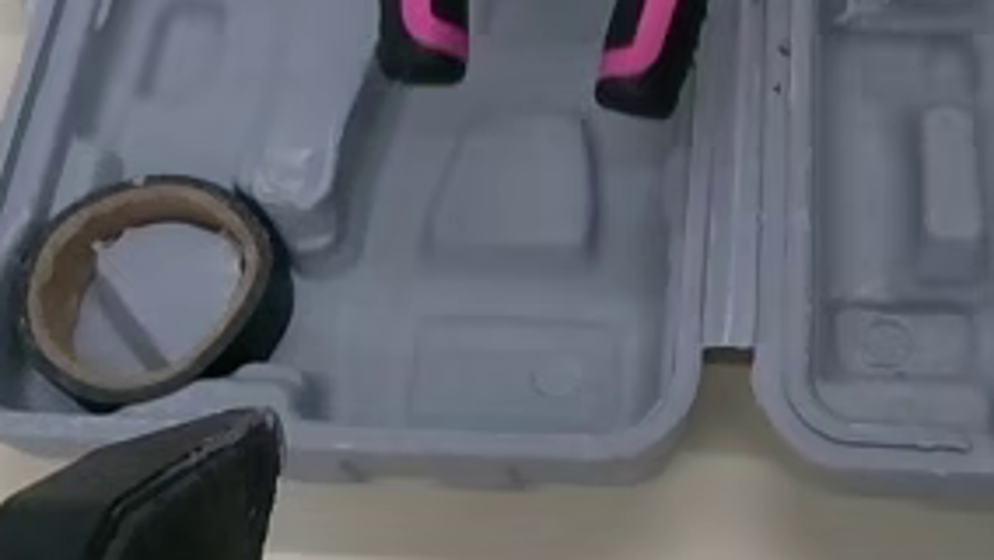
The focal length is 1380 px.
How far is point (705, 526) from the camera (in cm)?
21.1
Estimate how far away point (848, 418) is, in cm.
19.8
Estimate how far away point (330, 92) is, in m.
0.24
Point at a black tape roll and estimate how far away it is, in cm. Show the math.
Position in the image: (64, 264)
Edges: (23, 334), (279, 240)
Size in pixels = sqrt((279 - 23)^2 + (334 - 240)^2) = 273 px
Real size: about 4.3 cm
Distance from the camera = focal length * real size / size in pixels = 1380 * 4.3 / 273 = 21.7 cm
